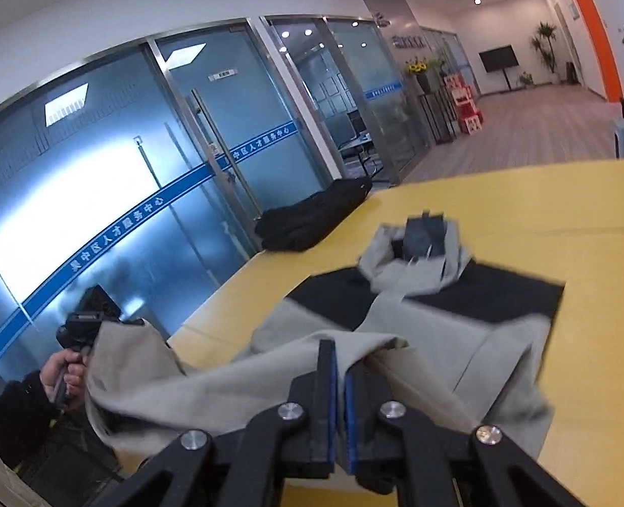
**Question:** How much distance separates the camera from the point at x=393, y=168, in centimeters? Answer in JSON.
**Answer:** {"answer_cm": 343}

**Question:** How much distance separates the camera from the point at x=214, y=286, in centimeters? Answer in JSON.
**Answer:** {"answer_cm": 185}

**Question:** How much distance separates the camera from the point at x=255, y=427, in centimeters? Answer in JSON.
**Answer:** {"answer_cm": 7}

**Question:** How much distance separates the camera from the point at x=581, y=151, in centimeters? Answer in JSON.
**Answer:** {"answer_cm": 204}

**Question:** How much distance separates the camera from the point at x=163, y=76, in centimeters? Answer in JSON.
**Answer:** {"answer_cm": 166}

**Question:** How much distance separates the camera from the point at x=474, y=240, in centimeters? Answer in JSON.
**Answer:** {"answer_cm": 59}

